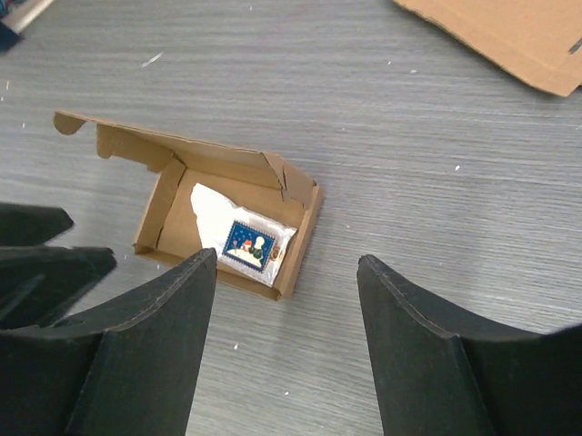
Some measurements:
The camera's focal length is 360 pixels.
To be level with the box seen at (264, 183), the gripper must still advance 124mm.
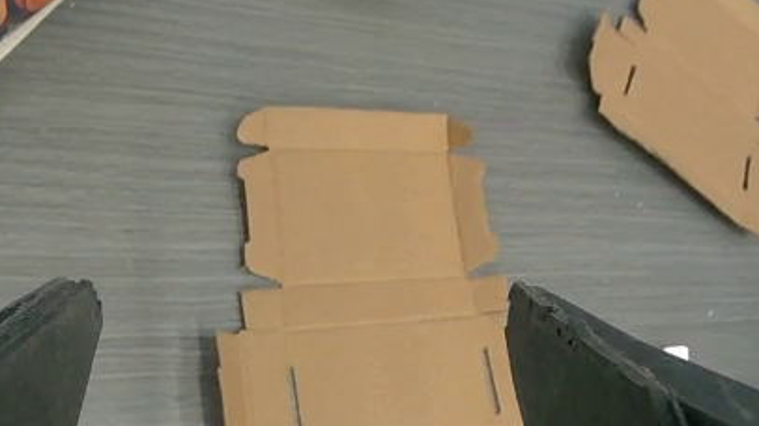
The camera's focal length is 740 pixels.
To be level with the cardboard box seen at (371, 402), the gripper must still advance 95mm.
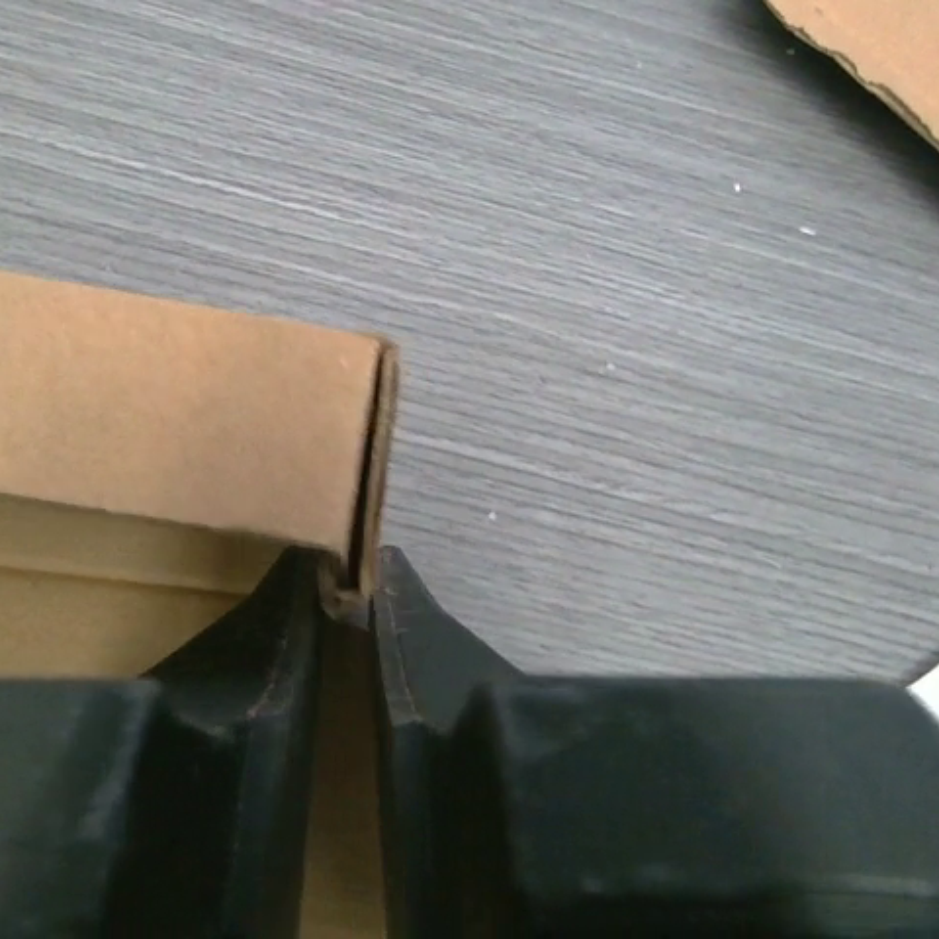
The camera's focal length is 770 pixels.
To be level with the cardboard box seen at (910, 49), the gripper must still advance 151mm.
